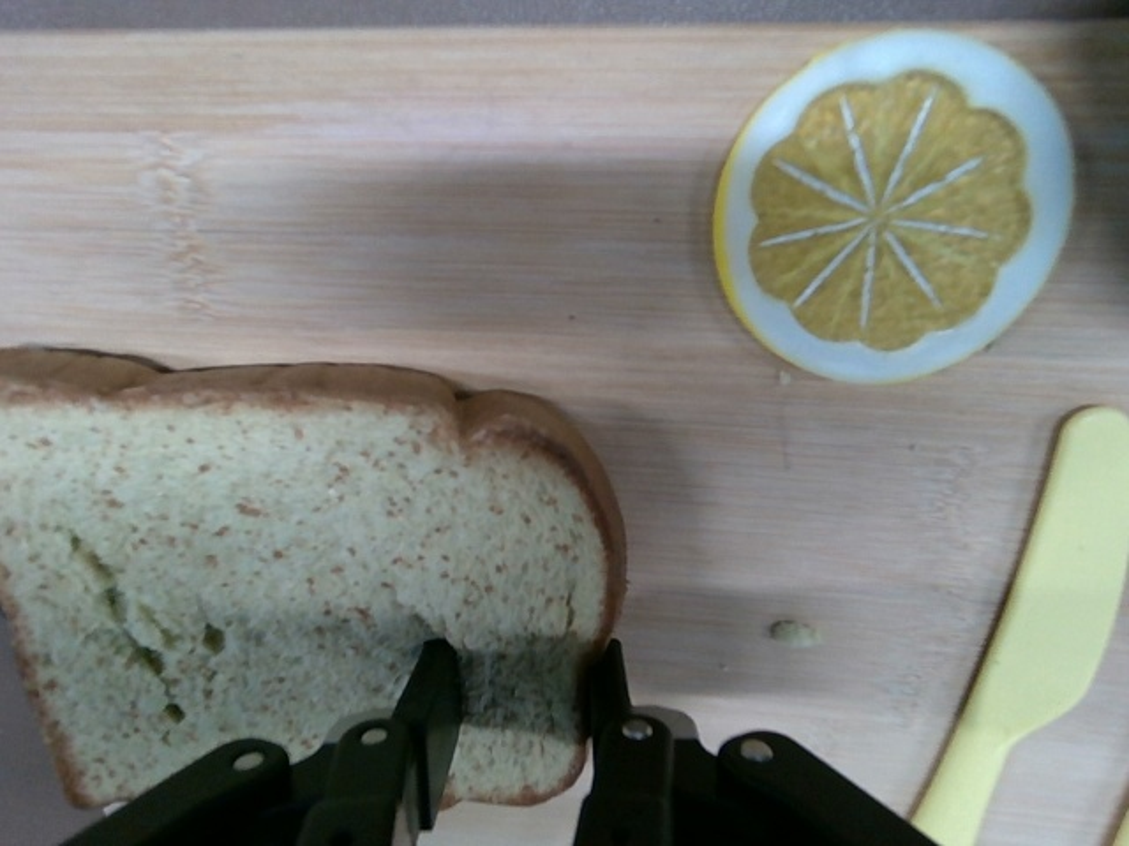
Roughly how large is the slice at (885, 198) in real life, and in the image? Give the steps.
Actual size ≈ 5.8 cm
Edges: (778, 91), (1010, 323)
Size in pixels = √((1010 − 778)² + (323 − 91)²) = 328 px
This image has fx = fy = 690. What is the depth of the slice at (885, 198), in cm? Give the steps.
Distance from the camera = focal length × actual size / size in pixels = 690 × 5.8 / 328 = 12.2 cm
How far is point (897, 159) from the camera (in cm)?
11.3
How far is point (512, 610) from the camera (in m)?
0.141
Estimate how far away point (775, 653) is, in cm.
15.9
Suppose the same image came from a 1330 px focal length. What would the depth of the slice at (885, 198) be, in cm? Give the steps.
Distance from the camera = focal length × actual size / size in pixels = 1330 × 5.8 / 328 = 23.5 cm
